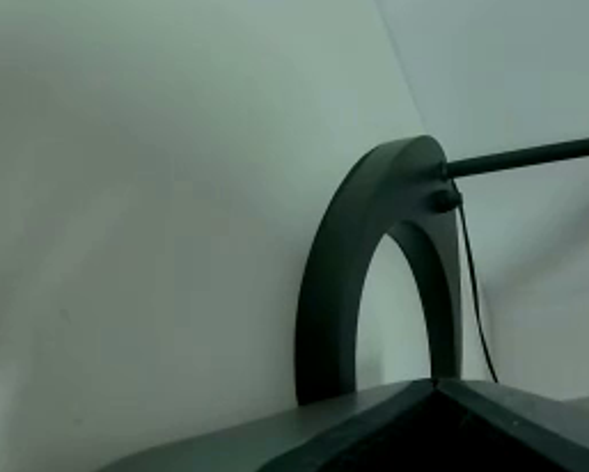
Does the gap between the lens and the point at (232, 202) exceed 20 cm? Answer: no
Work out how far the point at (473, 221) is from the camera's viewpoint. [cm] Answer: About 31.9 cm from the camera.
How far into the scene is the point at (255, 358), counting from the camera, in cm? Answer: About 9.1 cm from the camera.
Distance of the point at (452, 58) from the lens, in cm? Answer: Roughly 21.1 cm from the viewpoint.
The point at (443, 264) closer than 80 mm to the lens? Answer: no
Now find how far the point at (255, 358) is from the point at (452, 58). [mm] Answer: About 232 mm, straight-line.
